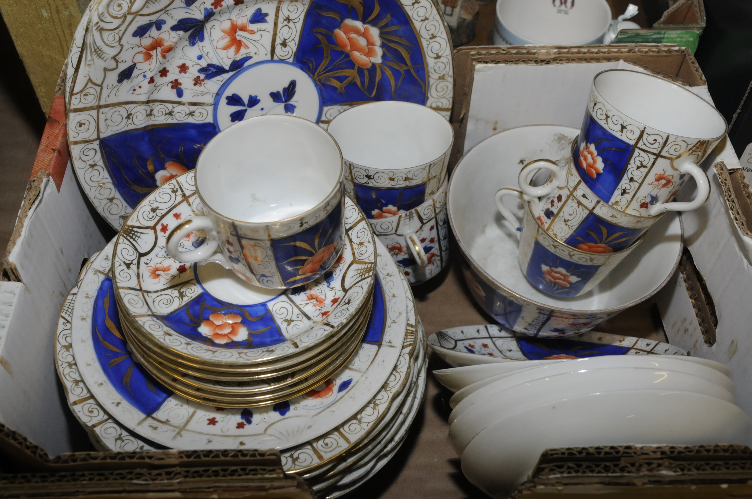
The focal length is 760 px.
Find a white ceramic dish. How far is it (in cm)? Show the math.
Position in the image: (237, 424)
Endpoints: (86, 385), (405, 373)
Size in the image = sqrt((405 - 86)**2 + (385 - 373)**2) = 319 px
True size ~ 18.0 cm
Distance = focal length * true size / size in the image = 760 * 18.0 / 319 = 42.9 cm
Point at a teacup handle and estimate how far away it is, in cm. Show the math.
Position in the image: (201, 249)
Endpoints: (170, 232), (229, 265)
Size in the image = sqrt((229 - 170)**2 + (265 - 232)**2) = 68 px
True size ~ 3.7 cm
Distance = focal length * true size / size in the image = 760 * 3.7 / 68 = 41.4 cm
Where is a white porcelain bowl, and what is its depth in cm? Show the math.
Position in the image: (573, 388)
Endpoints: (453, 422), (731, 392)
Size in the image = sqrt((731 - 453)**2 + (422 - 392)**2) = 280 px
True size ~ 14.5 cm
Distance = focal length * true size / size in the image = 760 * 14.5 / 280 = 39.4 cm
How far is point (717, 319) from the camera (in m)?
0.505
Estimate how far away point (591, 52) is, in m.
0.566
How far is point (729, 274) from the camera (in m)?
0.493
